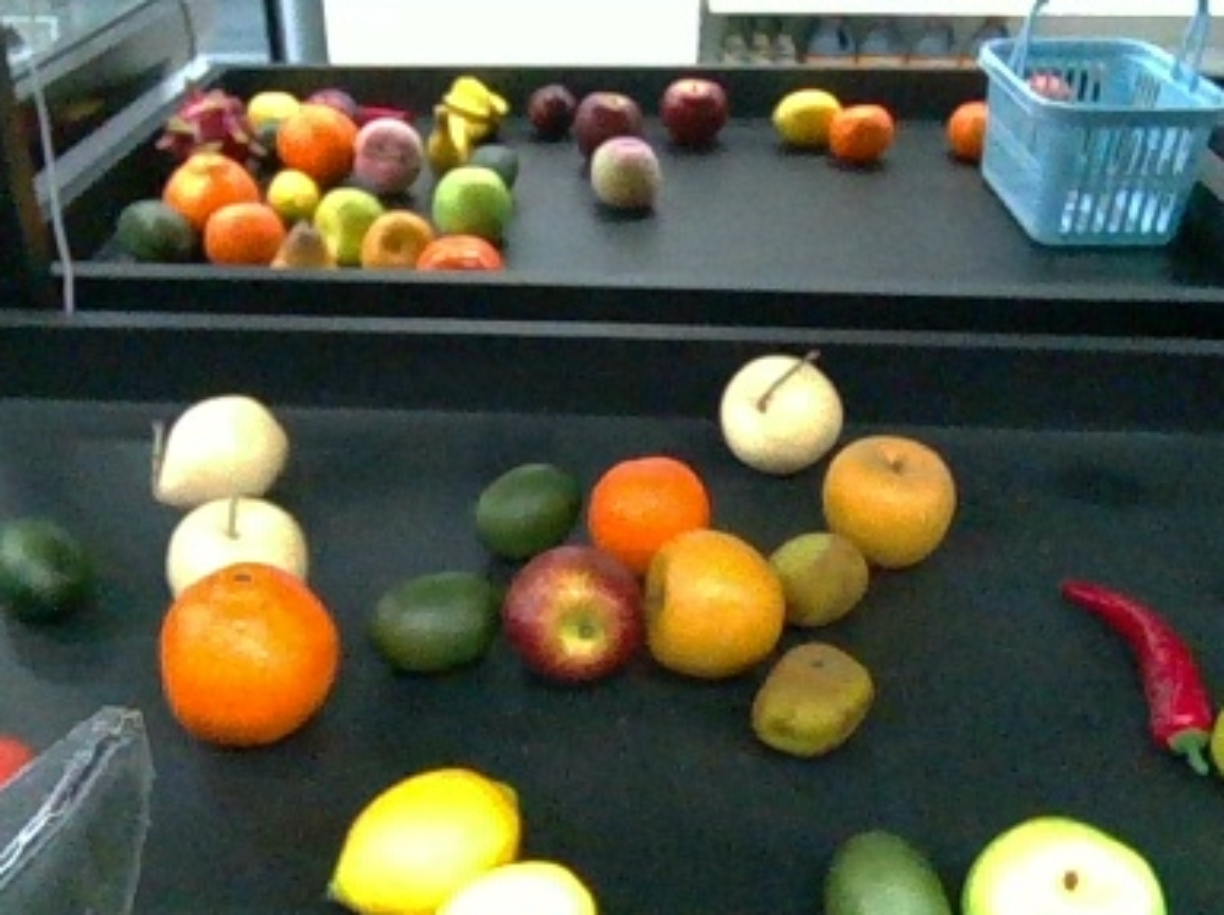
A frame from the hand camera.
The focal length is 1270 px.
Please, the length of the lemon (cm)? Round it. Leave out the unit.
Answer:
9
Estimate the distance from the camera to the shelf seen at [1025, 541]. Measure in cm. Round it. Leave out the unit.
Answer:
87
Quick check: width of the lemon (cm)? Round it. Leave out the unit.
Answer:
6
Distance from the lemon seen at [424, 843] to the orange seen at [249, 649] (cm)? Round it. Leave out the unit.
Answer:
15
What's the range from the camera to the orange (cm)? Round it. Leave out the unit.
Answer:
66
